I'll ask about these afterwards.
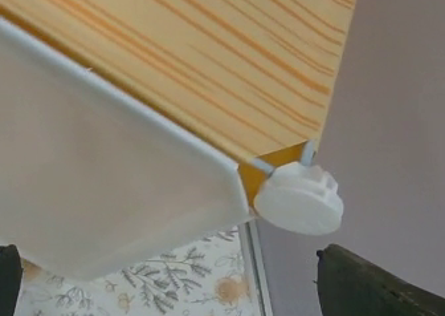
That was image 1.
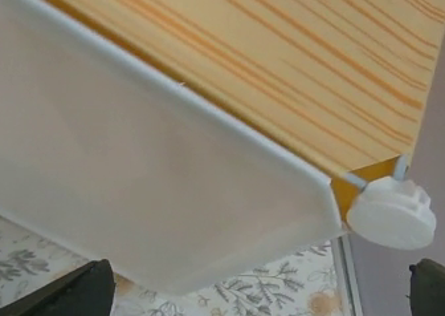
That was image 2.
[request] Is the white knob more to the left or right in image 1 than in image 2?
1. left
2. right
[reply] 1.
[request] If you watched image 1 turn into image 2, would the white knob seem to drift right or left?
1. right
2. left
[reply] 1.
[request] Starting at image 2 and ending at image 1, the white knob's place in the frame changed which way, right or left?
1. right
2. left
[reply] 2.
